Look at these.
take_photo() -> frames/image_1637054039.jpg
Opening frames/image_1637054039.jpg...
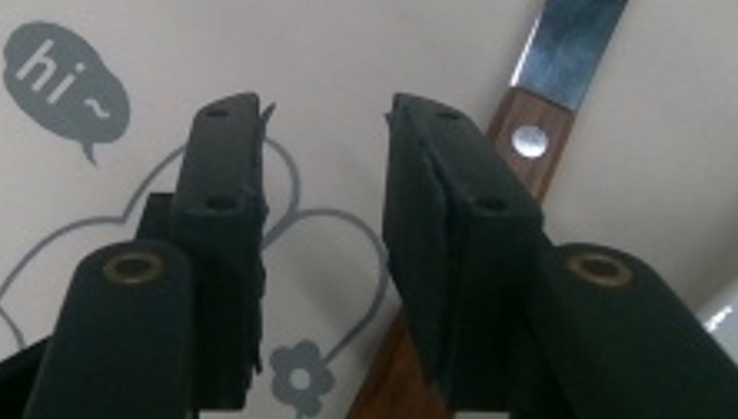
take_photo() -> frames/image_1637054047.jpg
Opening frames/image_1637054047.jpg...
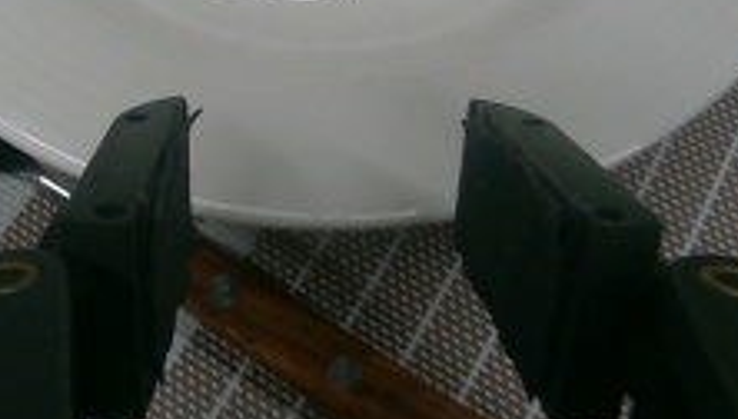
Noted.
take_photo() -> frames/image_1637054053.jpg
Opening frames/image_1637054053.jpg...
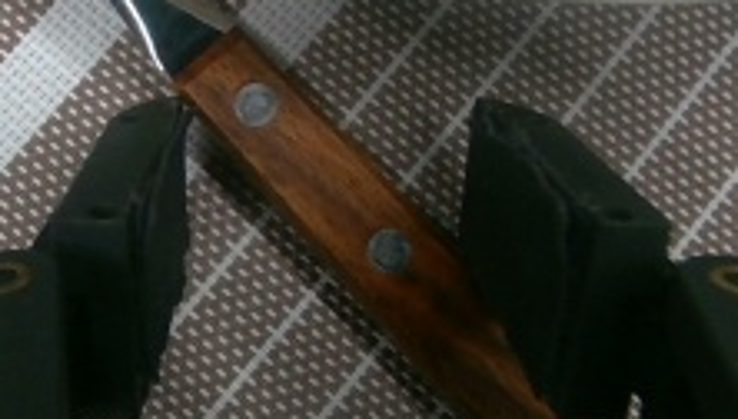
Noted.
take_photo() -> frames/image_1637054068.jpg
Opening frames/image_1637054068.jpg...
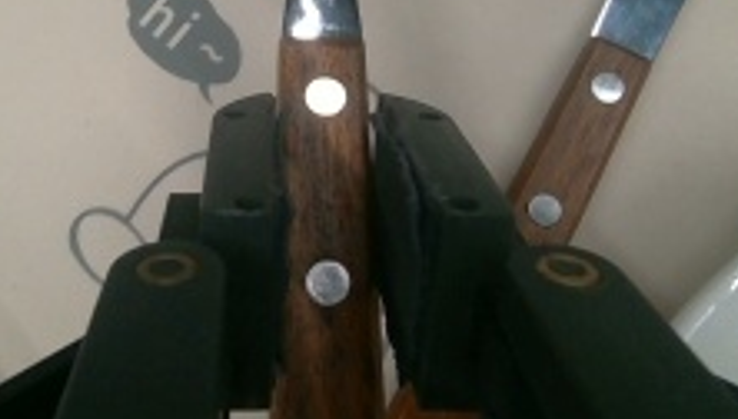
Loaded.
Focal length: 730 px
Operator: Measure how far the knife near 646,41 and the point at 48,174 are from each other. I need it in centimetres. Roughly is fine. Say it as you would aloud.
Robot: Thirteen centimetres.
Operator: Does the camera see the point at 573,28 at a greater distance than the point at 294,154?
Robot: Yep.
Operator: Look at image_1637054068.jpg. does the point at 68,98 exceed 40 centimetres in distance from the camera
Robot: Nope.
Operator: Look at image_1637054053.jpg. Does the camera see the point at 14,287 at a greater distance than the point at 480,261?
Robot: Nope.
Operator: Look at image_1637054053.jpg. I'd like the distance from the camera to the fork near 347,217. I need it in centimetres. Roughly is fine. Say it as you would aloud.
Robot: Nine centimetres.
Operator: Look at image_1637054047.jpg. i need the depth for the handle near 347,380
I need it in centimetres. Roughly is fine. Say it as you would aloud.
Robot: Fourteen centimetres.
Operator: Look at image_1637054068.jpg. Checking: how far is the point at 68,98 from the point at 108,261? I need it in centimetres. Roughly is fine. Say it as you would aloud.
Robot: Four centimetres.
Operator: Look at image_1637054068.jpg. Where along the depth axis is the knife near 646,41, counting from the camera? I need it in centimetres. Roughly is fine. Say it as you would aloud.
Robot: Fifteen centimetres.
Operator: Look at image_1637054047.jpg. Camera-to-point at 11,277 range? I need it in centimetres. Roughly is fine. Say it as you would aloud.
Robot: Seven centimetres.
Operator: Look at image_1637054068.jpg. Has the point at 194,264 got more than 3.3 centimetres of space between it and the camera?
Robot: Yep.
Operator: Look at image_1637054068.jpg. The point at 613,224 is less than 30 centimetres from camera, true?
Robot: Yep.
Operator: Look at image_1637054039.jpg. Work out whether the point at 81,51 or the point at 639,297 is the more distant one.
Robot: The point at 81,51.
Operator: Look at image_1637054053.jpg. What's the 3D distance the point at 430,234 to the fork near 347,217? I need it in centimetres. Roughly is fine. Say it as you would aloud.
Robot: One centimetre.
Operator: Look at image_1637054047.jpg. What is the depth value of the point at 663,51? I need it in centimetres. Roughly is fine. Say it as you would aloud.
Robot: Thirteen centimetres.
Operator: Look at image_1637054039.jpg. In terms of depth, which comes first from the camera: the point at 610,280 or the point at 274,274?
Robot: The point at 610,280.
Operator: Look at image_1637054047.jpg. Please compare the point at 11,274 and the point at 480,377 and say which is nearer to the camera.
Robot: The point at 11,274.
